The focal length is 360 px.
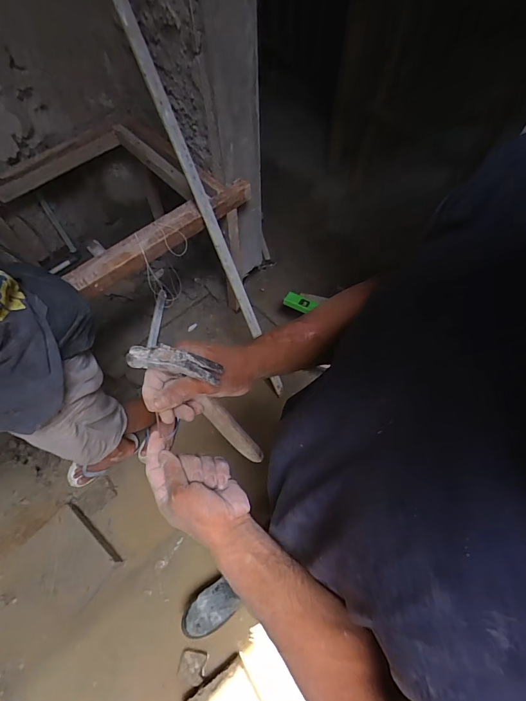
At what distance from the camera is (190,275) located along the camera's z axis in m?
1.699

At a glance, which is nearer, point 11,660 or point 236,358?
point 236,358

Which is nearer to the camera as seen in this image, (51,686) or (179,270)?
(51,686)

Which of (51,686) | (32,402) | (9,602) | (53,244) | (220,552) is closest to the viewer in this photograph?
(220,552)

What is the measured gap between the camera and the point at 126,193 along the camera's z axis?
161.5 cm

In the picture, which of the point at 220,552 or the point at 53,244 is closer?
the point at 220,552

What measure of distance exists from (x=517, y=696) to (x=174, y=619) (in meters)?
1.309

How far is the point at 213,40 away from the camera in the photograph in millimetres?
824

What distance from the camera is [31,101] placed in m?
1.191

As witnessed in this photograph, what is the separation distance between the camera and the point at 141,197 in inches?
66.62

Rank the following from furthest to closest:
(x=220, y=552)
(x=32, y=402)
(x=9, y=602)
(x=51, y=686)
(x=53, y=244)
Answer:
(x=53, y=244) → (x=9, y=602) → (x=51, y=686) → (x=32, y=402) → (x=220, y=552)

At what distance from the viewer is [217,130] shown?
0.992 m

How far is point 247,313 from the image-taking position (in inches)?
52.07

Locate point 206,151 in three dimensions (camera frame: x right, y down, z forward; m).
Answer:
(-0.173, -0.611, 1.112)

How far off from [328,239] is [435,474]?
5.550 ft

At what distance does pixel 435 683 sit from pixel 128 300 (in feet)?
5.466

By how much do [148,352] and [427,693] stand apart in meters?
0.344

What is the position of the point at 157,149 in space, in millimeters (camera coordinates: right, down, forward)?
(-377, -721, 1300)

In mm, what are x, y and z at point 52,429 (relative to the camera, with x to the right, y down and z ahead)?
(-415, 157, 714)

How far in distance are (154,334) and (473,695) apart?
5.096 feet

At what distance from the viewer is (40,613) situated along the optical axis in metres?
1.201

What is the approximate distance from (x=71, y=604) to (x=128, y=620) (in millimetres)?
196

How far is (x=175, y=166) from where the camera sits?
1233mm
